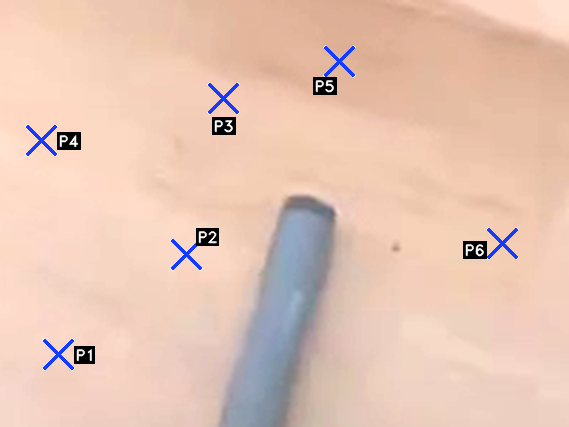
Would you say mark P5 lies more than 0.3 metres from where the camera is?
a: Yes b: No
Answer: b
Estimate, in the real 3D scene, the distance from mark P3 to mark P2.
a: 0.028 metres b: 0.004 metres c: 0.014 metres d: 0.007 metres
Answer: a
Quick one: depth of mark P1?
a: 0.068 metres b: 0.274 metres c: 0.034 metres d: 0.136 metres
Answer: d
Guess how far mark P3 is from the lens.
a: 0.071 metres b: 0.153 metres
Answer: b
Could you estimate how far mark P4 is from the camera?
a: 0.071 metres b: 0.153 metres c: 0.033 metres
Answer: b
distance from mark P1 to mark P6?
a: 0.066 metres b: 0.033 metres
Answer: a
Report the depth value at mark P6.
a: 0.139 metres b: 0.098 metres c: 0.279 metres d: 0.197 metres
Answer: a
